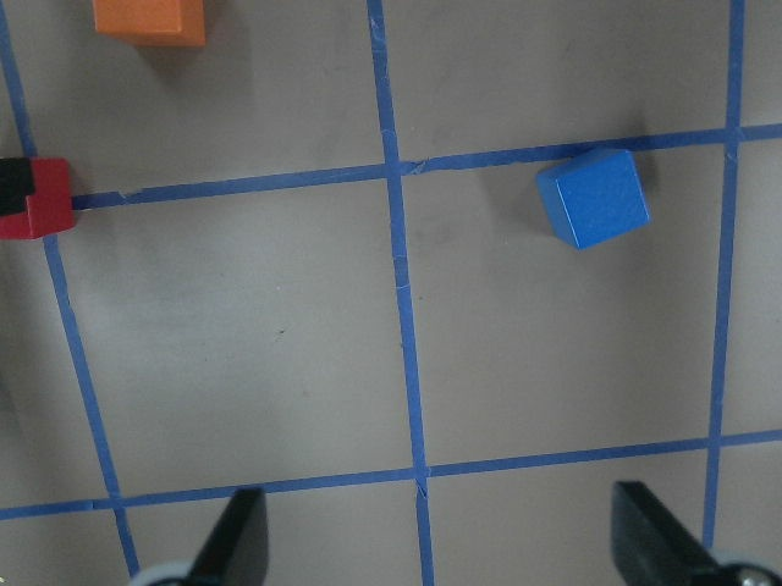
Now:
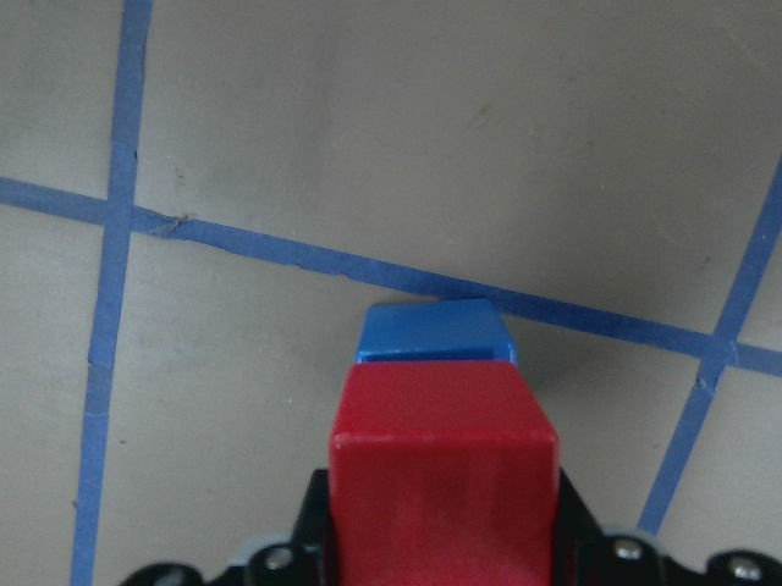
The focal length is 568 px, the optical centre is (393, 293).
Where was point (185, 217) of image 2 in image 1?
[427, 159]
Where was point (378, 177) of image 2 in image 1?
[522, 102]
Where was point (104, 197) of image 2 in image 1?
[383, 162]
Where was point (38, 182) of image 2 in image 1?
[347, 166]
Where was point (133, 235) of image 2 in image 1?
[402, 177]
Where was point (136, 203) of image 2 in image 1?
[400, 159]
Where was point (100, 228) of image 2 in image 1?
[385, 180]
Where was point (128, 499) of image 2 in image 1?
[430, 332]
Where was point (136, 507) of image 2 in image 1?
[435, 336]
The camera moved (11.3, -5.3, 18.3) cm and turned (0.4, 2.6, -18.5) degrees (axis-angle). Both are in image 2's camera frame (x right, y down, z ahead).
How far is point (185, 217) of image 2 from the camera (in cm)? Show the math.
Same point in image 1: (427, 159)
Lens distortion: small
Without the rotation = (427, 159) rotated by (-0.4, -2.6, 18.5) degrees = (441, 177)
Shift in x = 441 - 185 = 256 px
Pixels from centre = 441 - 393 = 48 px
Depth = (focal length * move right - pixels from centre * move ahead) / shift = (568 * 11.3 - 48 * 18.3) / 256 = (6418.4 - 878.4) / 256 = 5540 / 256 = 21.6 cm
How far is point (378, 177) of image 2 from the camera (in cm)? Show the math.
Same point in image 1: (522, 102)
Lens distortion: small
Without the rotation = (522, 102) rotated by (-0.4, -2.6, 18.5) degrees = (548, 154)
Shift in x = 548 - 378 = 170 px
Pixels from centre = 548 - 393 = 155 px
Depth = (focal length * move right - pixels from centre * move ahead) / shift = (568 * 11.3 - 155 * 18.3) / 170 = (6418.4 - 2836.5) / 170 = 3581.9 / 170 = 21.1 cm
